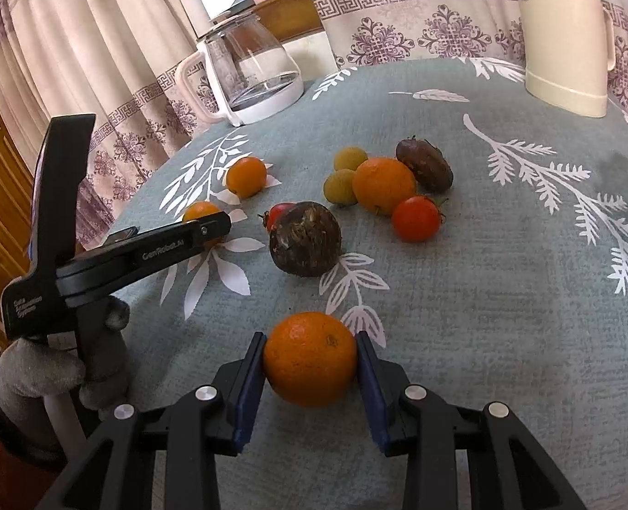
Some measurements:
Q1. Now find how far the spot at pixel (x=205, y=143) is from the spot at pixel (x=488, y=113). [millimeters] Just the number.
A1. 422

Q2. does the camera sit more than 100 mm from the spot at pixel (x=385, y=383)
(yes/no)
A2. no

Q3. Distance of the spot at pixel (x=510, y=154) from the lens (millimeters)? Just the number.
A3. 172

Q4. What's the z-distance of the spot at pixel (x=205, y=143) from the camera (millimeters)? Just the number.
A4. 432

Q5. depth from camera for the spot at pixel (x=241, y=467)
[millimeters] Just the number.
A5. 99

